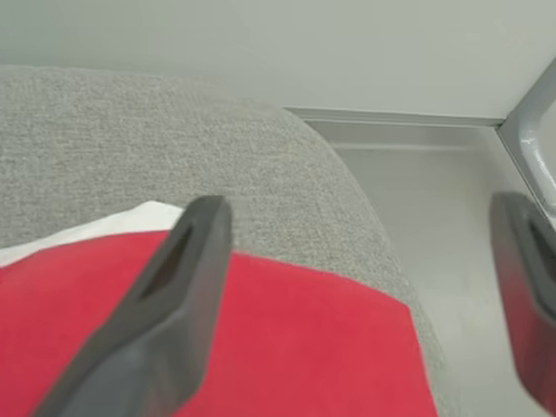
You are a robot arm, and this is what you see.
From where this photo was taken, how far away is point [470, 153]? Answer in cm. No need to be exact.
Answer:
88 centimeters.
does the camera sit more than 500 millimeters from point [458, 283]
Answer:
Yes.
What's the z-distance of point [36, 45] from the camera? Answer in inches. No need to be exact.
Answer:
21 inches.
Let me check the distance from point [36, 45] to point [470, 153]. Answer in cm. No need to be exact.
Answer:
58 centimeters.
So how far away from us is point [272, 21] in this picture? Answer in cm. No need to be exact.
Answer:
58 centimeters.
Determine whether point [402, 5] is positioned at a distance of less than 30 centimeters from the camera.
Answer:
No.
